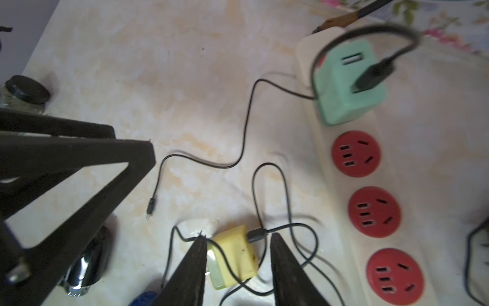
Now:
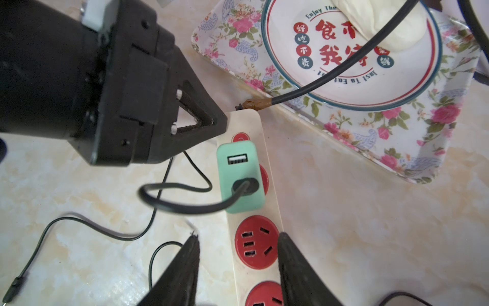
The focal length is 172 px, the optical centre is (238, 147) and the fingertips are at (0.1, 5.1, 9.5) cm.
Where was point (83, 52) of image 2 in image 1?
out of view
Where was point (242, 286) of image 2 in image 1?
[341, 191]
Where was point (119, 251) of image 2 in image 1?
[219, 177]
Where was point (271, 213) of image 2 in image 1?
[370, 127]
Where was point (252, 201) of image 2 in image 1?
[370, 98]
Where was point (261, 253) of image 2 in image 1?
[361, 162]
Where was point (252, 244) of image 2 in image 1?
[350, 156]
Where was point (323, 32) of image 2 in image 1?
out of view
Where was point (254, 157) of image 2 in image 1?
[371, 54]
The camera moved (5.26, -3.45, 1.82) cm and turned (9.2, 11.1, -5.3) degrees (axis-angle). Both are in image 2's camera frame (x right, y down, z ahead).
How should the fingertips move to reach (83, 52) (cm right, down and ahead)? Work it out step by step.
Same point in image 1: out of view, so can't triangulate
Depth ≈ 7.8 cm
Right of the camera ≈ -7.0 cm
Down from the camera ≈ -4.0 cm
Offset = (right, down, depth) - fingertips = (-7.0, -4.0, 7.8) - (0.1, 5.1, 9.5) = (-7.1, -9.1, -1.7) cm
Between the fingers? no
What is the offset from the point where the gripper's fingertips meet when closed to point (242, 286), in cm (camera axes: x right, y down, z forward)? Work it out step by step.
Same point in image 1: (341, 191)
Lens distortion: small, but non-square pixels can throw off triangulation
Depth ≈ 13.4 cm
Right of the camera ≈ 0.3 cm
Down from the camera ≈ 10.1 cm
Offset = (right, down, depth) - fingertips = (0.3, 10.1, 13.4) - (0.1, 5.1, 9.5) = (0.2, 5.0, 3.9) cm
Between the fingers? no
